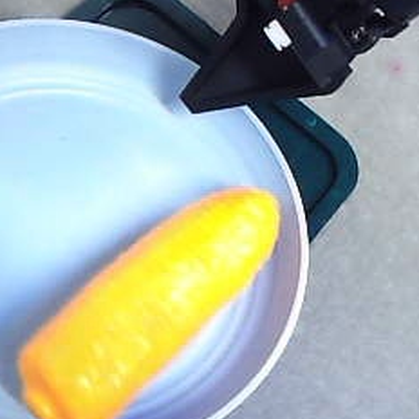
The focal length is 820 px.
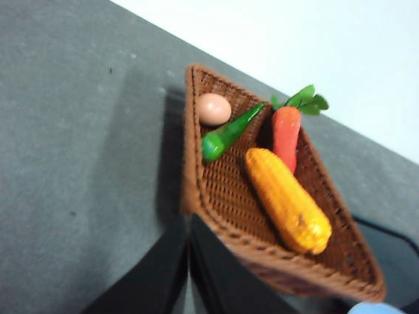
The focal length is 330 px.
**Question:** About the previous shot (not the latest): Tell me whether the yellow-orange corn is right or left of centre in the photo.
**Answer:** Left.

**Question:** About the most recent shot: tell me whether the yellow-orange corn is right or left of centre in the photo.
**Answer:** Right.

